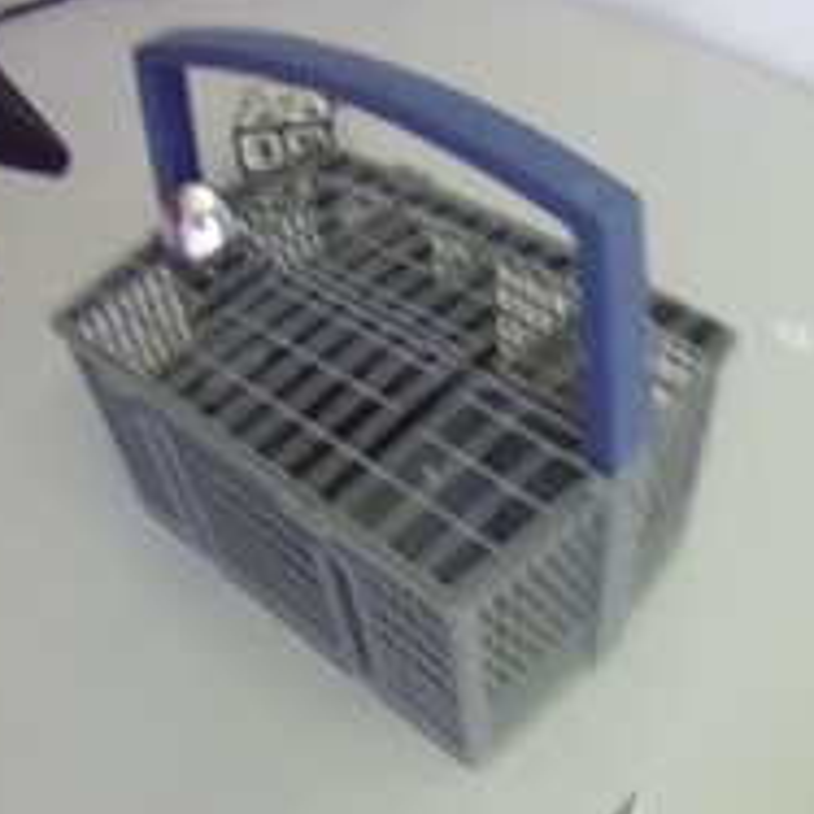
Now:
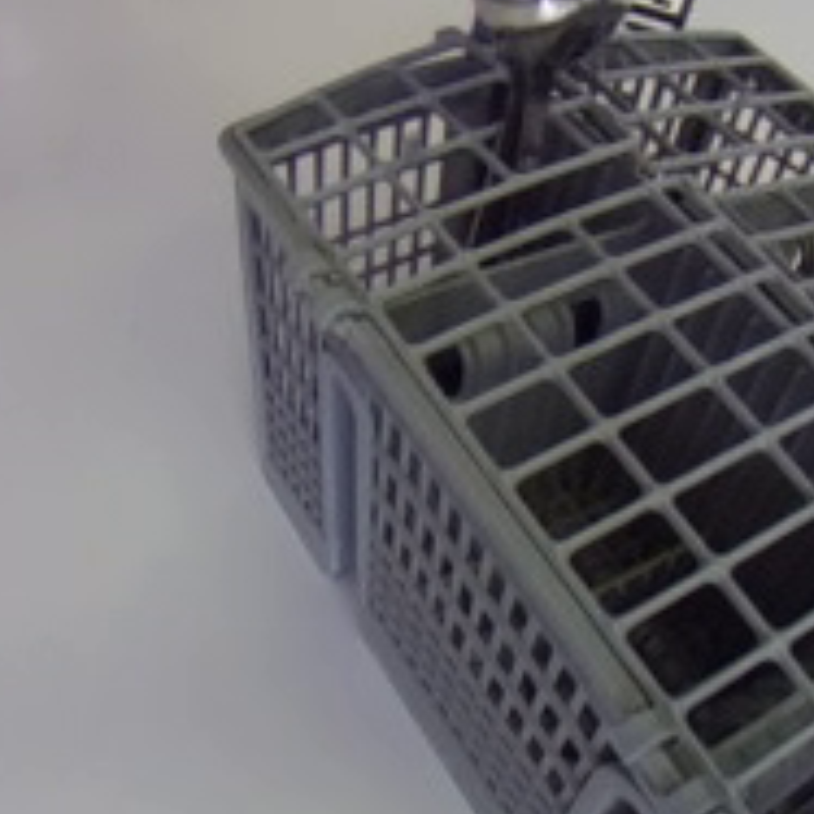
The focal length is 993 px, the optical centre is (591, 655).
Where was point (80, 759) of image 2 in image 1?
[77, 704]
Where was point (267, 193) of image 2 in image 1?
[84, 344]
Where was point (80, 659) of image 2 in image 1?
[63, 652]
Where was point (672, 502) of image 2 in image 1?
[285, 408]
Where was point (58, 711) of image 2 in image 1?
[58, 684]
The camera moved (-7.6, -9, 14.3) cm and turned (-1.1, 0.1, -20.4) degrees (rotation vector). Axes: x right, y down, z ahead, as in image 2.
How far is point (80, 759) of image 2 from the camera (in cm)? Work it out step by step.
Match in image 1: (77, 704)
Lens distortion: too large to triangulate
Estimated depth ≈ 23.1 cm
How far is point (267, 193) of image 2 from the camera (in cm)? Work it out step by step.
Match in image 1: (84, 344)
Lens distortion: too large to triangulate
Estimated depth ≈ 17.2 cm
